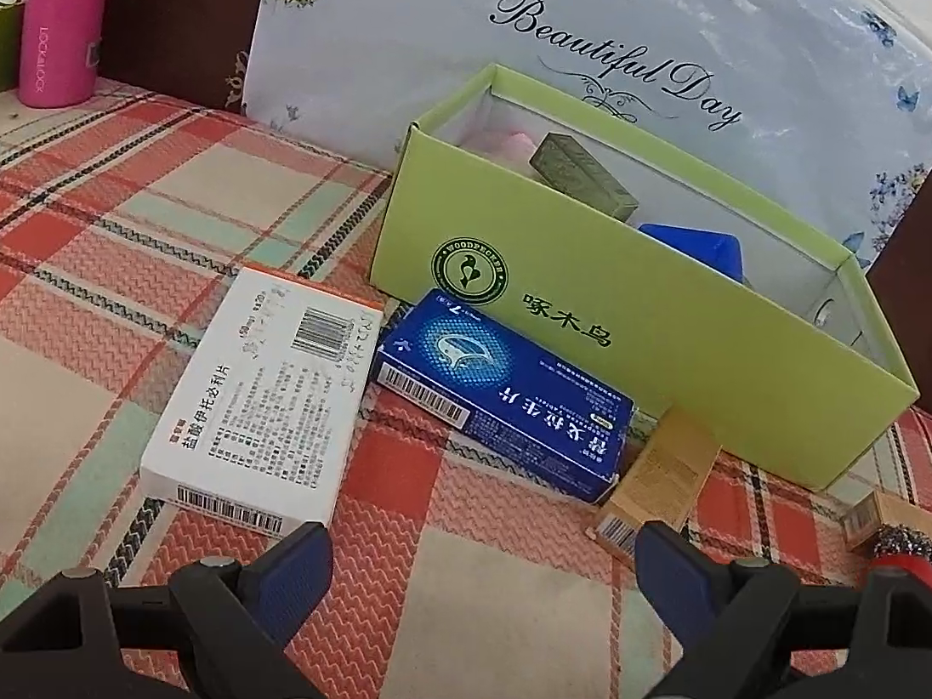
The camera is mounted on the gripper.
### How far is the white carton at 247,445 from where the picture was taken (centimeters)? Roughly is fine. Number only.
20

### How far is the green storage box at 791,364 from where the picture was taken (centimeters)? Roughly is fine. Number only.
27

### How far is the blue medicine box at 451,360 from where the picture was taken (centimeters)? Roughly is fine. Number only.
27

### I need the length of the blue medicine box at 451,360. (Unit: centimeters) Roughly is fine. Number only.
11

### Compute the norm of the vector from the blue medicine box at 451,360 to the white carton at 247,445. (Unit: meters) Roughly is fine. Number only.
0.10

